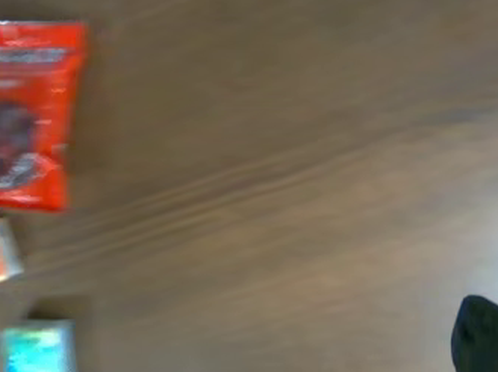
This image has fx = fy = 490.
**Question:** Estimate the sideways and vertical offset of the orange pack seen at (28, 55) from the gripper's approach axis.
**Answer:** left 165 mm, down 38 mm

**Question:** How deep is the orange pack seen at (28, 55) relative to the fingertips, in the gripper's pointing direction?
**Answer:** about 342 mm

